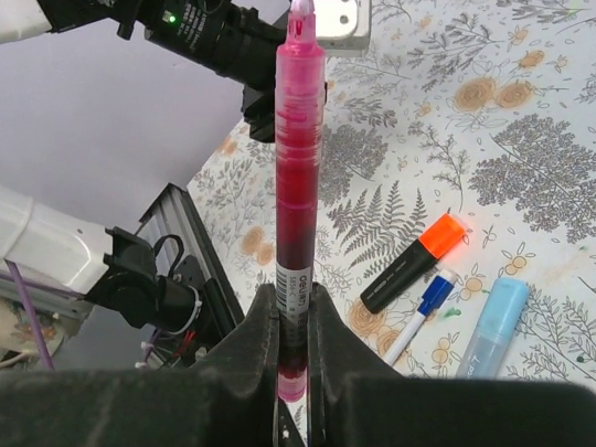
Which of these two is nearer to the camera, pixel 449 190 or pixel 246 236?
pixel 449 190

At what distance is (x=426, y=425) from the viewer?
32 mm

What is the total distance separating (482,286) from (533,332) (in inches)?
1.99

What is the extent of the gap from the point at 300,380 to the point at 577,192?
11.18 inches

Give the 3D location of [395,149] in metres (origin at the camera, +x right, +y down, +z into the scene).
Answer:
(0.103, -0.077, 0.458)

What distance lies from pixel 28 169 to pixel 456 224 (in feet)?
2.147

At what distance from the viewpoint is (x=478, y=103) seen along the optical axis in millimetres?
413

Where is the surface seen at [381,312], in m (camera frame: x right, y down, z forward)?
(0.073, 0.078, 0.375)

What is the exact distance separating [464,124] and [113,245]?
1.252 ft

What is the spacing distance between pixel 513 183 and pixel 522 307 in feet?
0.359

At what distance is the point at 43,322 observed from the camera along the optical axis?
31.63 inches

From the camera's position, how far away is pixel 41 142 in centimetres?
67.4

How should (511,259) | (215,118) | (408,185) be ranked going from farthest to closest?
1. (215,118)
2. (408,185)
3. (511,259)

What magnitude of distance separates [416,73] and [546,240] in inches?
10.30

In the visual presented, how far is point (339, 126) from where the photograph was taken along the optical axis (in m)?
0.544

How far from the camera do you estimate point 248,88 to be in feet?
1.369

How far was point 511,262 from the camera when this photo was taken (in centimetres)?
32.1

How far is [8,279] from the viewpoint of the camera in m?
0.725

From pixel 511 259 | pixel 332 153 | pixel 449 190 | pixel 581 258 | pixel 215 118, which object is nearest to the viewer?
pixel 581 258

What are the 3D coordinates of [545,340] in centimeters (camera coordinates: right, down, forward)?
(16.4, 7.7, 28.1)

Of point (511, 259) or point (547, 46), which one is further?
point (547, 46)

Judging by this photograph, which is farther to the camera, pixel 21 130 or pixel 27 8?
pixel 21 130

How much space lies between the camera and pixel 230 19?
352 mm
